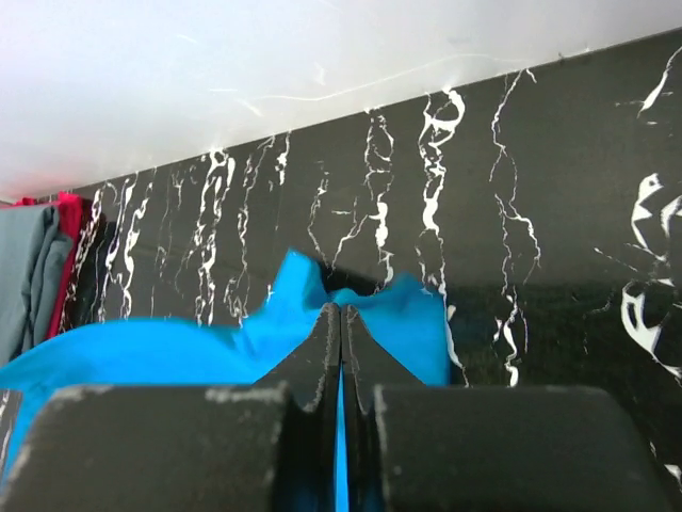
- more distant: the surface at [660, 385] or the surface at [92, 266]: the surface at [92, 266]
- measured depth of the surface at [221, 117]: 327 mm
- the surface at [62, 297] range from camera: 511 mm
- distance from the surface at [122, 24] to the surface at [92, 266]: 343 mm
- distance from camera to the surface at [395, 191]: 264 mm
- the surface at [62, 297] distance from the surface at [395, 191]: 463 mm
